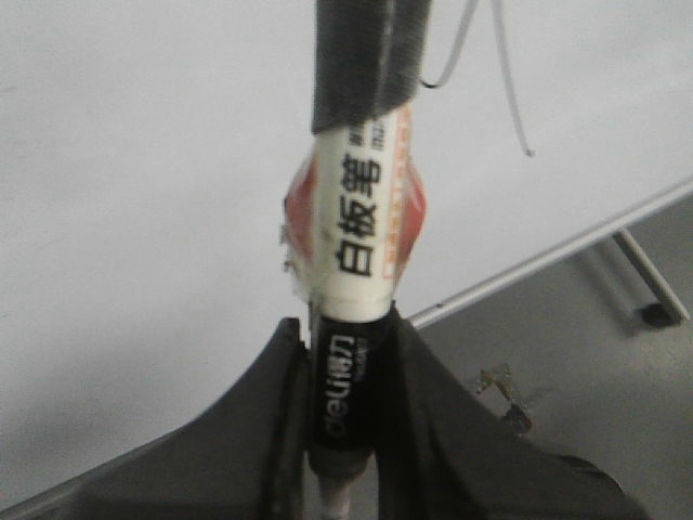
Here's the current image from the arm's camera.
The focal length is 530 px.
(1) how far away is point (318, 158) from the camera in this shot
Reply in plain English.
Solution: The camera sees point (318, 158) at a depth of 85 millimeters.
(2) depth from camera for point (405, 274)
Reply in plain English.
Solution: From where the picture was taken, point (405, 274) is about 394 millimeters away.
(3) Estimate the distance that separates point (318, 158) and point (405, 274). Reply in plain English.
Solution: Point (318, 158) and point (405, 274) are 315 millimeters apart.
